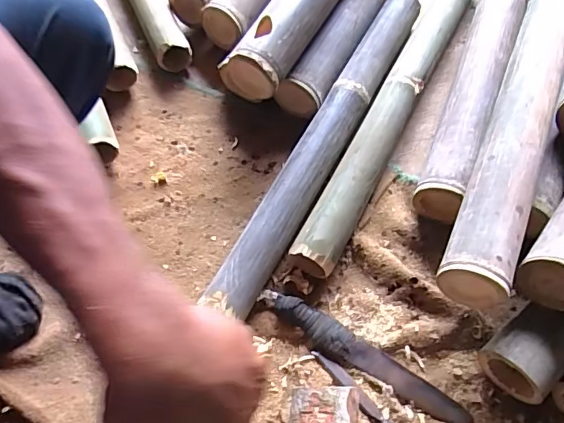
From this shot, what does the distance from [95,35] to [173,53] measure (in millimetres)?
349

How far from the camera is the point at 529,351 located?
1.616 feet

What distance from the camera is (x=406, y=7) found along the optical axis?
78.6 cm

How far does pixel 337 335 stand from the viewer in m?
0.563

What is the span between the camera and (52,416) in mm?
529

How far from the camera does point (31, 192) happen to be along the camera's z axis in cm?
23.2

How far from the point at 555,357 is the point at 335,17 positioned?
554 mm

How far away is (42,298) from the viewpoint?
0.599 metres

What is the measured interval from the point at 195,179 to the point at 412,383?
39.7 cm

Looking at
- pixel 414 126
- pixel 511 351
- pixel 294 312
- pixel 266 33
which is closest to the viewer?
pixel 511 351

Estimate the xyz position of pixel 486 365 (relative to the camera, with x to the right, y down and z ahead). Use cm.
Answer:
(24.2, 18.3, 54.6)

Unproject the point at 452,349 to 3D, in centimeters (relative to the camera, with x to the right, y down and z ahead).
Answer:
(20.8, 16.8, 56.5)

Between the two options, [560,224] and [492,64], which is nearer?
[560,224]

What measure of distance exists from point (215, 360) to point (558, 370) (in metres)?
0.425

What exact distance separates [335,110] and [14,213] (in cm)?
51.5

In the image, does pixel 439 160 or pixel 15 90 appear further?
pixel 439 160

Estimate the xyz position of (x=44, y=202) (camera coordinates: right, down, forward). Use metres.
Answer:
(-0.114, -0.004, 0.232)

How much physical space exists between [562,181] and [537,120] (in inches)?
3.61

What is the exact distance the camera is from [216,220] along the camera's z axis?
65.7cm

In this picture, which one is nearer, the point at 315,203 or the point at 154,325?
the point at 154,325

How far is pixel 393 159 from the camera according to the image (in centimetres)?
70.3

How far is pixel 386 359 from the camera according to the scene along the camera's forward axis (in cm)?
55.6

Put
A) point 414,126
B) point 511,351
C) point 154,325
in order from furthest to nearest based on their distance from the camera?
point 414,126, point 511,351, point 154,325
